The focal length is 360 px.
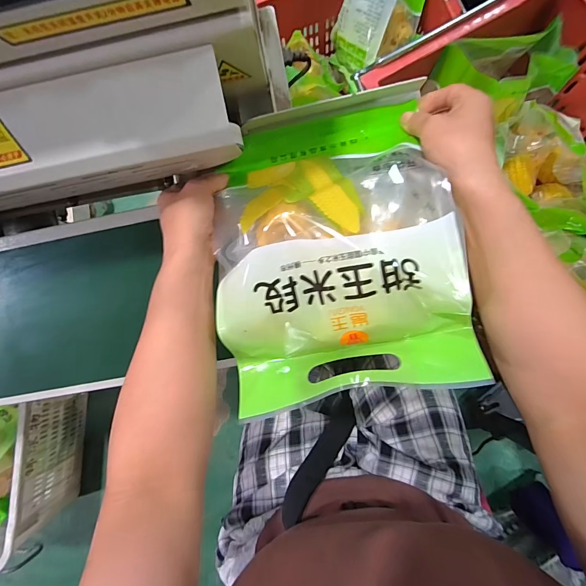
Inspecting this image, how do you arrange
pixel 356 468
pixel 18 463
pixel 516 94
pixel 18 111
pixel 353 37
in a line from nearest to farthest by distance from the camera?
pixel 18 111, pixel 356 468, pixel 516 94, pixel 18 463, pixel 353 37

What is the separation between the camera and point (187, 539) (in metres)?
0.262

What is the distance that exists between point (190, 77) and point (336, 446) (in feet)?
1.443

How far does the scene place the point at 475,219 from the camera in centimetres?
29.6

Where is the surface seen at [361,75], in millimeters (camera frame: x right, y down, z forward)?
(105, -332, 545)

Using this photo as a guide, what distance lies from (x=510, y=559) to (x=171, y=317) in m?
0.305

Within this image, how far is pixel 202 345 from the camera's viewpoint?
327mm

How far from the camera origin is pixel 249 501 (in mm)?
450

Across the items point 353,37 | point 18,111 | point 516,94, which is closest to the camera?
point 18,111

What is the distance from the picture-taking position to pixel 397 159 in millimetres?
306

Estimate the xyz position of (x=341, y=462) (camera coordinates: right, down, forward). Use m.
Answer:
(0.064, 0.224, 0.472)

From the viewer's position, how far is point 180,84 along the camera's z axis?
0.257 m

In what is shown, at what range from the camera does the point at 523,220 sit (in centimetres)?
27.4

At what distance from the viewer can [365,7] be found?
3.033ft

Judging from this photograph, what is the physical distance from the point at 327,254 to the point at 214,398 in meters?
0.173

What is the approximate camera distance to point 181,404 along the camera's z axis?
11.75 inches

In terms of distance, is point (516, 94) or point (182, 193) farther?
point (516, 94)

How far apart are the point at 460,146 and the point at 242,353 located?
10.26 inches

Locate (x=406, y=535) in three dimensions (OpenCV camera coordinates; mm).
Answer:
(85, 180, 265)

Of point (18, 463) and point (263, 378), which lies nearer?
point (263, 378)

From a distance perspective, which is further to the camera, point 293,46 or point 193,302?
point 293,46

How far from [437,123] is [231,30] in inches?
7.18

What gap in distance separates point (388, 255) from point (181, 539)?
26.1 centimetres
